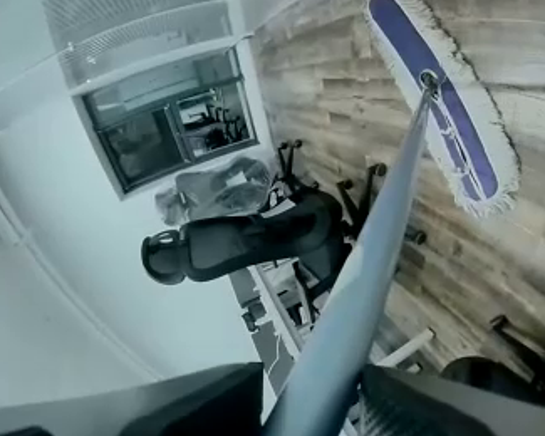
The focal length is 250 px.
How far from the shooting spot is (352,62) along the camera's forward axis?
120.5cm

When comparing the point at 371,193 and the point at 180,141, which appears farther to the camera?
the point at 180,141

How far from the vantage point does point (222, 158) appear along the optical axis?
3.153m

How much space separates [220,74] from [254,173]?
5.556 ft

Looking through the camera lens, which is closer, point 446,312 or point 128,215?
point 446,312

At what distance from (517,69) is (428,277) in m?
1.072

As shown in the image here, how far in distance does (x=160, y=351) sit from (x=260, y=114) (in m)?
3.727

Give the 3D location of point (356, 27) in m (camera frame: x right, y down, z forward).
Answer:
(0.381, -0.954, 1.069)

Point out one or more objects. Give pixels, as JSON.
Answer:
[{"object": "pole", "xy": [356, 299]}]

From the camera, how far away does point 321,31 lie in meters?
1.341

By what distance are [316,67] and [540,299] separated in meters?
1.753

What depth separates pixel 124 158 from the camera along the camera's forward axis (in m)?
2.837

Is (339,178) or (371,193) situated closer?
(371,193)

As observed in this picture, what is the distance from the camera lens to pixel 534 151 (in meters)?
0.521

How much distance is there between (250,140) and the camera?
3343mm

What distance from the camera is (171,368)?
3770mm

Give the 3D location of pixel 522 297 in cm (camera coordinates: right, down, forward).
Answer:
(94.5, 28.6, 66.1)

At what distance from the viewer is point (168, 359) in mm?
3692
